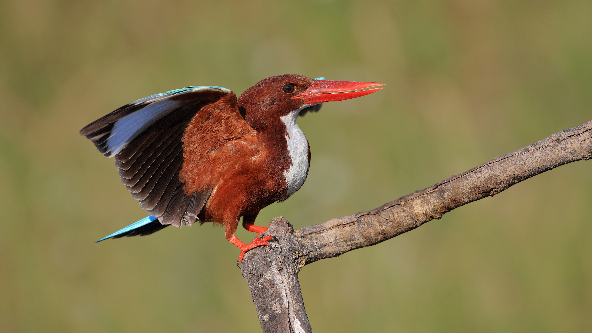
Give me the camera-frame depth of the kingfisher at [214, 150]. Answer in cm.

30.1 cm.

